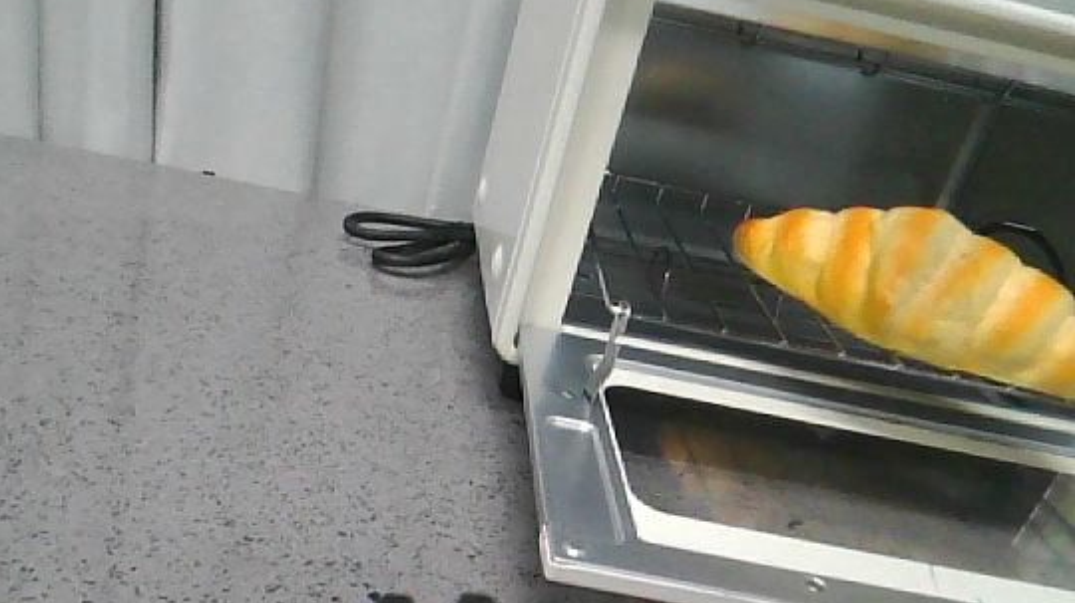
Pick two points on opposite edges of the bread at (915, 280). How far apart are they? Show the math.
True span ≈ 5.9 cm
Edge pixels: (892, 351), (940, 209)
Span in the image = √((940 − 892)² + (351 − 209)²) = 150 px
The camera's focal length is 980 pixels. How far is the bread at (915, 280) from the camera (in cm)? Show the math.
Depth = focal length × true span / span in the image = 980 × 5.9 / 150 = 38.5 cm
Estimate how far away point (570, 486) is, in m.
0.32
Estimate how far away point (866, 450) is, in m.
0.48
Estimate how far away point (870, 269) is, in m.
0.38
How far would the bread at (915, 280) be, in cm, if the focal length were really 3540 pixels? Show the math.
Depth = focal length × true span / span in the image = 3540 × 5.9 / 150 = 139.2 cm
